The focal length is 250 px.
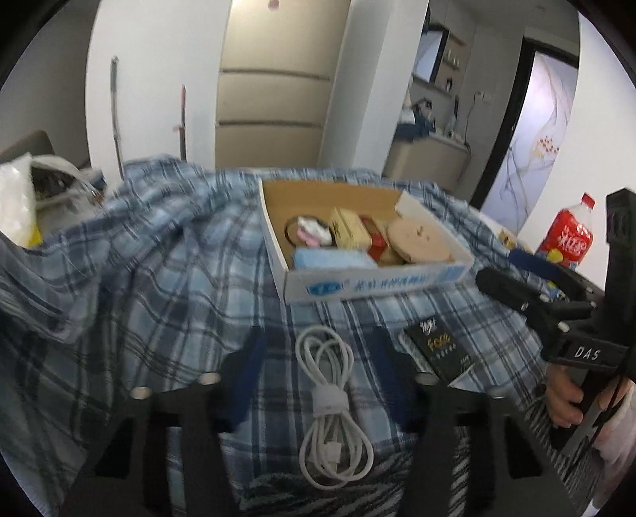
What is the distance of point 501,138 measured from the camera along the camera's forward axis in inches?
53.18

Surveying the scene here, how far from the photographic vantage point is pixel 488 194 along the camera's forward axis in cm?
162.8

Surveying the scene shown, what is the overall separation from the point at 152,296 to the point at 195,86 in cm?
148.2

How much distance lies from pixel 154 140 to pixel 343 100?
122.7cm

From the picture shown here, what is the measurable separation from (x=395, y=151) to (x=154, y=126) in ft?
5.071

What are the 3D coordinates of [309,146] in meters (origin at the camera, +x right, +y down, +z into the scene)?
(-0.040, -0.598, 1.094)

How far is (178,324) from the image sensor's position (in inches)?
6.78

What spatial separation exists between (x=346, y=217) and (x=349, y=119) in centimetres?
132.5

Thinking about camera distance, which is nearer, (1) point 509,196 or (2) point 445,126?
(1) point 509,196

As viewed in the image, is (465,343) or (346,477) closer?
(346,477)

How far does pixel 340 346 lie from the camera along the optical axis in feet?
0.543

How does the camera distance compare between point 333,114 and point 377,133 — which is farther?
point 333,114

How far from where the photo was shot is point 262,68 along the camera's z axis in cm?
74.9

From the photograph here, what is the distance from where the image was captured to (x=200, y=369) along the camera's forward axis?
0.465ft

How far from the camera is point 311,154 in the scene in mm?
1131

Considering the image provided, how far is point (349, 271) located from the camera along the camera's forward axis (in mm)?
196

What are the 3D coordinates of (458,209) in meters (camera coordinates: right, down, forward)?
(0.260, -0.109, 0.389)

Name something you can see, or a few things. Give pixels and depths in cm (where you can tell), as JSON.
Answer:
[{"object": "blue plaid cloth", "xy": [159, 286], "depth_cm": 19.1}, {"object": "white coiled cable", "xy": [332, 392]}, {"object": "red drink bottle", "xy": [569, 235]}]
